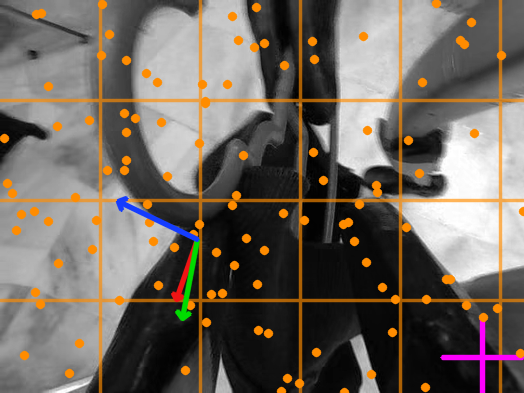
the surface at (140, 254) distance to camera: 38 inches.
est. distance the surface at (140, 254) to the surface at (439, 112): 34 inches.
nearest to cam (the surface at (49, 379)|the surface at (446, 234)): The surface at (446, 234).
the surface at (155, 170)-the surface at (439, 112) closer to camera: The surface at (155, 170).
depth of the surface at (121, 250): 38 inches.
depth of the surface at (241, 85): 39 inches.
